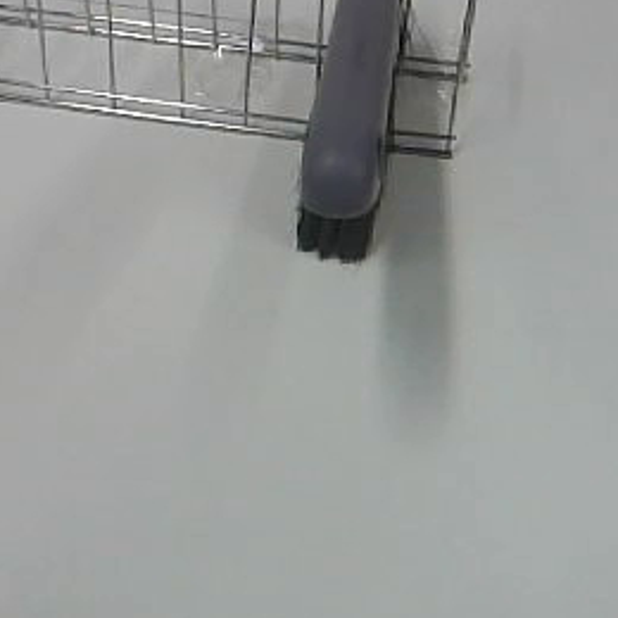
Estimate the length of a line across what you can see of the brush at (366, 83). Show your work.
Real span ~ 3.2 cm
Edges: (318, 76), (393, 88)
Span in pixels = sqrt((393 - 318)**2 + (88 - 76)**2) = 76 px
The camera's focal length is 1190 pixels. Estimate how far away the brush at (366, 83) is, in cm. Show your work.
Depth = focal length * real span / span in pixels = 1190 * 3.2 / 76 = 50.1 cm
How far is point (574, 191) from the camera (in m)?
0.631
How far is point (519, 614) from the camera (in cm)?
44.0
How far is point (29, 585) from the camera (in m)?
0.431
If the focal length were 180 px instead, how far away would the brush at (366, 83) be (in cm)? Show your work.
Depth = focal length * real span / span in pixels = 180 * 3.2 / 76 = 7.6 cm
